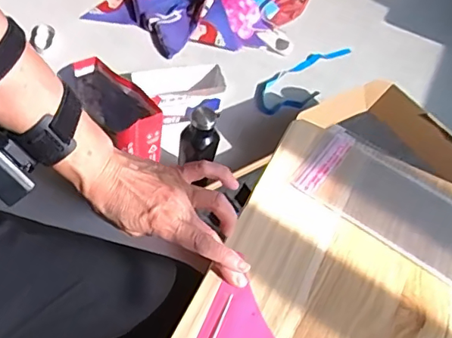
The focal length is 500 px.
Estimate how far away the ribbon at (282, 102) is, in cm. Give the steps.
Opposite edges: (256, 105), (351, 52)
Real size ≈ 28.4 cm
Apparent size = sqrt((351 - 256)^2 + (105 - 52)^2) = 109 px
Depth = focal length * real size / apparent size = 500 * 28.4 / 109 = 130.3 cm
